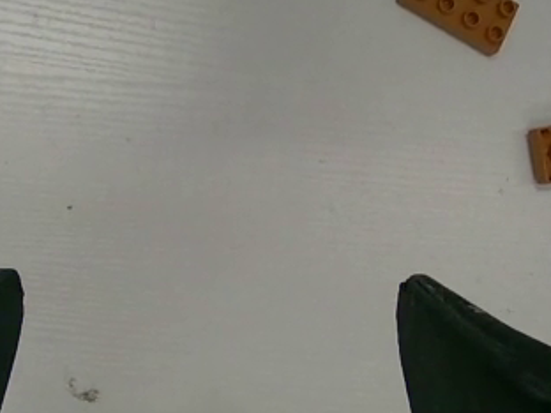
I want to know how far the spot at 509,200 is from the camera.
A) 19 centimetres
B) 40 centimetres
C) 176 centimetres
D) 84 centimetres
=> B
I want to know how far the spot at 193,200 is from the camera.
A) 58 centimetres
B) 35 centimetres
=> B
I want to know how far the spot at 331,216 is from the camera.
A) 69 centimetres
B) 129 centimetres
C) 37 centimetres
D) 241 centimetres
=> C
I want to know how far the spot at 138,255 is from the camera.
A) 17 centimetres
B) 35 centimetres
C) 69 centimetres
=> B
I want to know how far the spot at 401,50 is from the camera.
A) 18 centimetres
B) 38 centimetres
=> B
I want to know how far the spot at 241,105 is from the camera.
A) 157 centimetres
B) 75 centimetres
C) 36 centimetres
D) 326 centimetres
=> C
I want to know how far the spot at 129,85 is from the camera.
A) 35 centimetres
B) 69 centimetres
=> A
